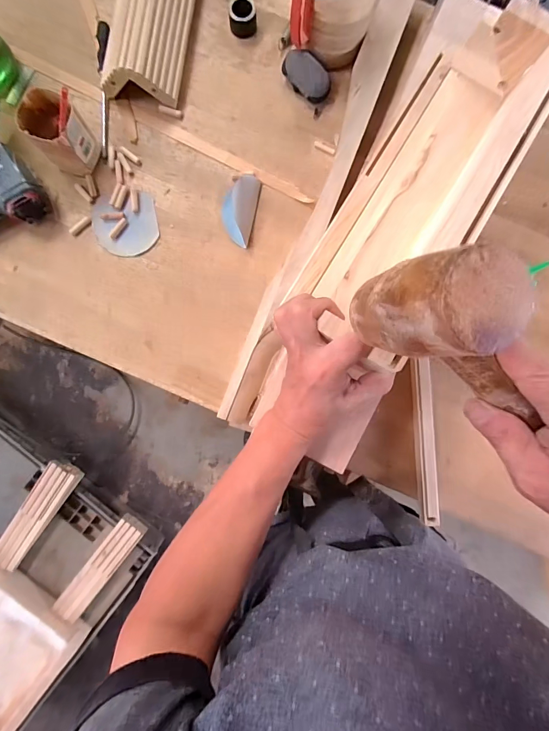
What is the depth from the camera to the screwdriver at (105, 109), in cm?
61.3
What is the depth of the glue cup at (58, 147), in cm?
56.9
